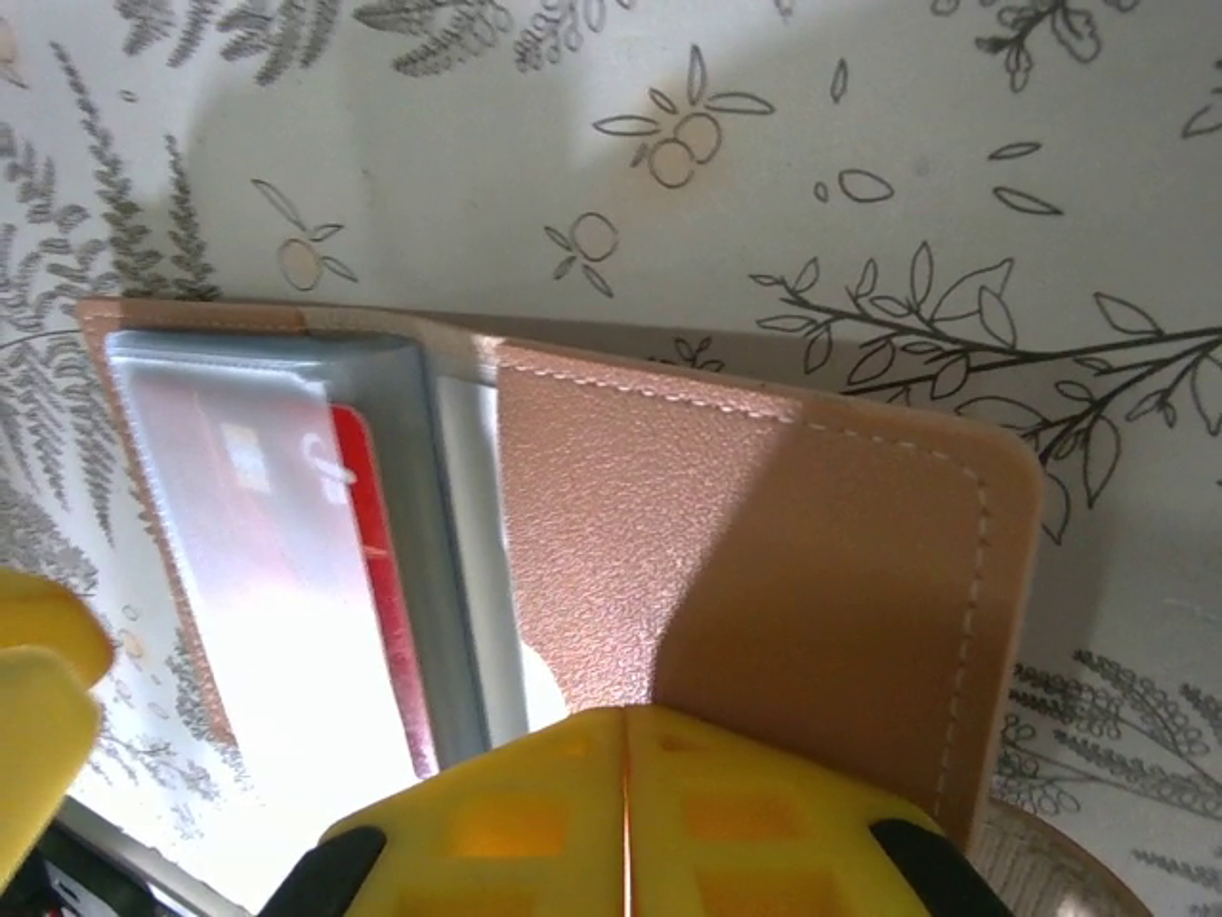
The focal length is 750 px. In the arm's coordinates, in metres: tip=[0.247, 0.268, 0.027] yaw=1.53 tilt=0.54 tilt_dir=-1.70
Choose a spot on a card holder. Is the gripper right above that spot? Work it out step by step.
Card holder: pixel (787, 564)
Spot straight below the gripper: (682, 670)
Gap right in the image ≈ 0.019 m
Gap up in the image ≈ 0.031 m
Image right, in the arm's axes = (cos(yaw), sin(yaw)) = (cos(1.53), sin(1.53)) = (0.041, 0.999)
Image up, in the arm's axes = (-sin(yaw), cos(yaw)) = (-0.999, 0.041)
Move = gap right × image right + gap up × image up = 0.019 × (0.041, 0.999) + 0.031 × (-0.999, 0.041) = (-0.030, 0.020) m
New position = tip + move = (0.247, 0.268) + (-0.030, 0.020) = (0.217, 0.288) m
Distance to move = √((-0.030)² + 0.020²) = 0.036 m
Lined up (within 0.02 m)? 0.036 ≥ 0.02, so no
